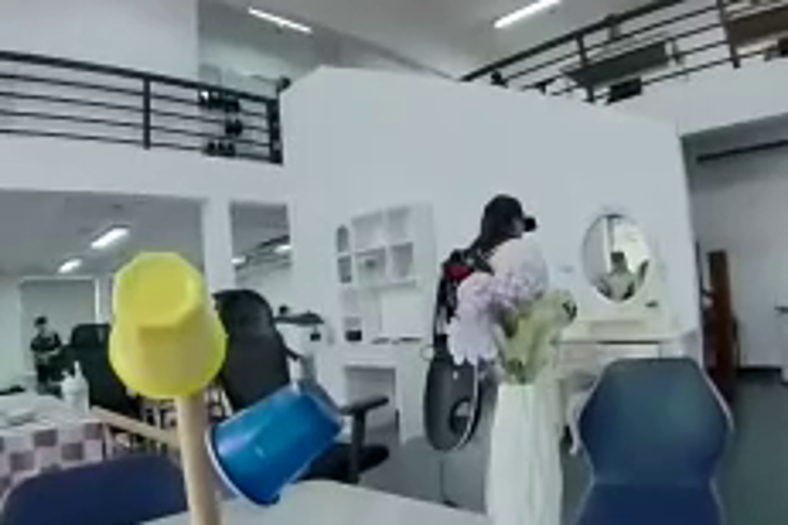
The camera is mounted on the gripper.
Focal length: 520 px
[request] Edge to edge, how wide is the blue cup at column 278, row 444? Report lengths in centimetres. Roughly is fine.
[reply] 9 cm
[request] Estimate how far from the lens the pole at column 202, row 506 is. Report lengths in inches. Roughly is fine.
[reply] 14 in
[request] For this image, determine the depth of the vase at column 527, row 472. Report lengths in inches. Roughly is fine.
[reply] 19 in
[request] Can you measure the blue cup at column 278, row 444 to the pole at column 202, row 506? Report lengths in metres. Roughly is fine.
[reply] 0.08 m
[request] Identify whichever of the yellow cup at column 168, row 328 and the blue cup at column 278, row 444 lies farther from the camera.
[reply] the blue cup
